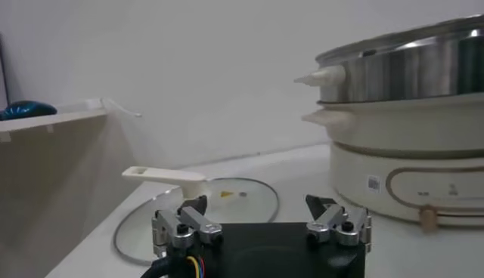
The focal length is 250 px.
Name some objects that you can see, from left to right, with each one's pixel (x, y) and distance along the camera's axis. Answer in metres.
blue computer mouse: [26, 109], 0.521 m
white shelf: [91, 108], 0.713 m
glass pot lid: [230, 199], 0.440 m
white electric steamer pot: [402, 113], 0.273 m

